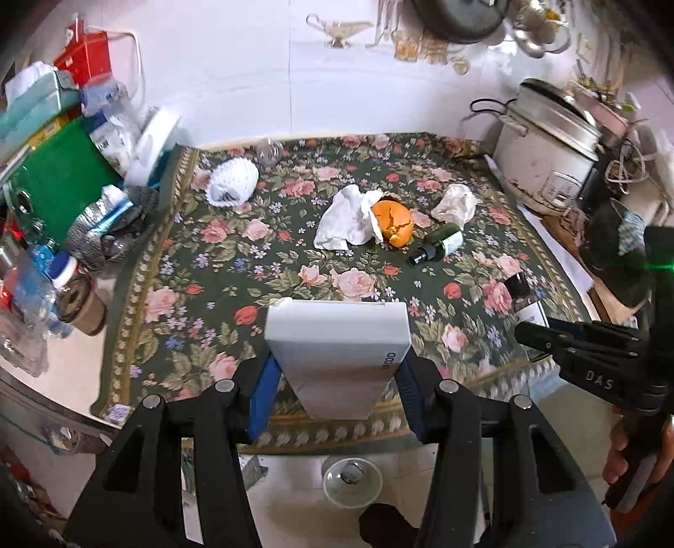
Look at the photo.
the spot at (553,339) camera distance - 13.0cm.
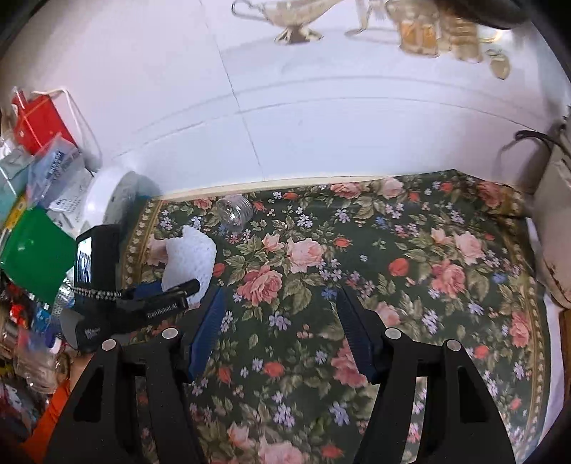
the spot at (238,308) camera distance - 27.4cm.
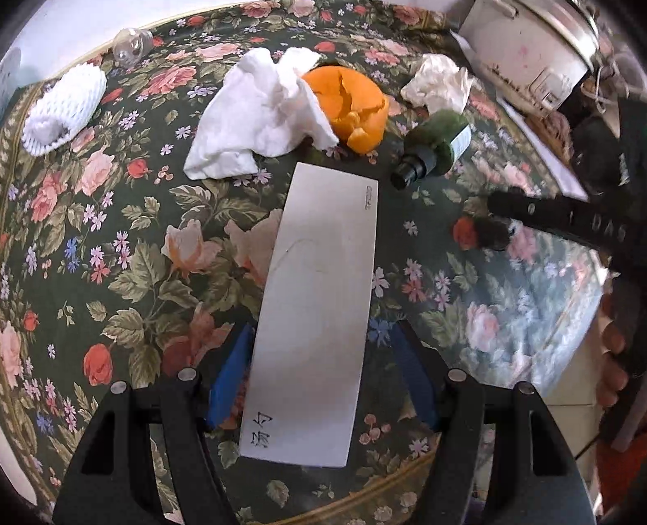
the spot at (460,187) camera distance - 17.7cm.
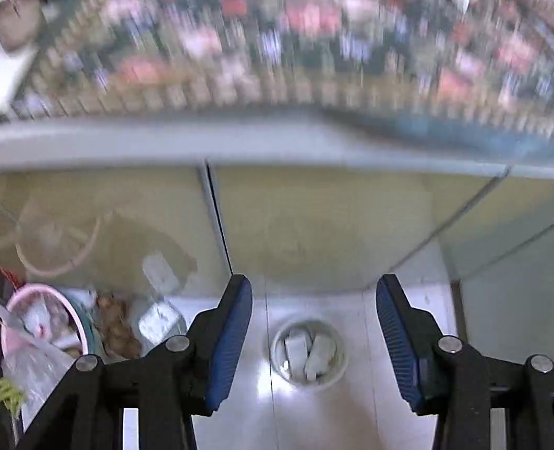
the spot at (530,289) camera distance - 55.9cm.
